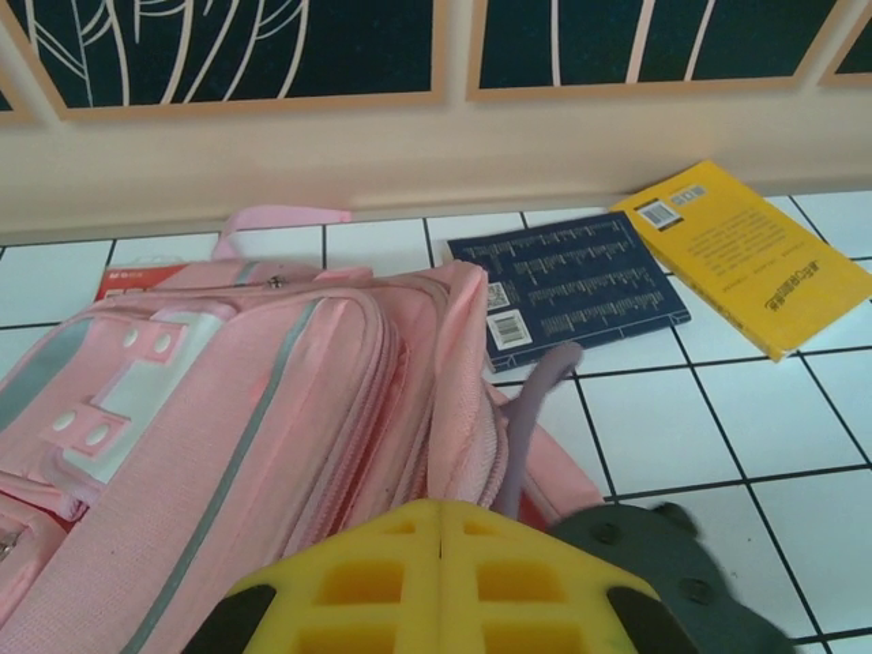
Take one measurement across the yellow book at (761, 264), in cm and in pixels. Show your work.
Physical size ≈ 20.7 cm
Edge pixels: (666, 180), (829, 324)
Size in pixels = √((829 - 666)² + (324 - 180)²) = 217 px
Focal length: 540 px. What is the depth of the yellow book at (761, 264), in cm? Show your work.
Depth = focal length × physical size / size in pixels = 540 × 20.7 / 217 = 51.5 cm
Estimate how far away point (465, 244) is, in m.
0.488
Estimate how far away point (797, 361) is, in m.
0.452
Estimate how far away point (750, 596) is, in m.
0.342
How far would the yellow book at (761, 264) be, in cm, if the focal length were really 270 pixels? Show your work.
Depth = focal length × physical size / size in pixels = 270 × 20.7 / 217 = 25.8 cm
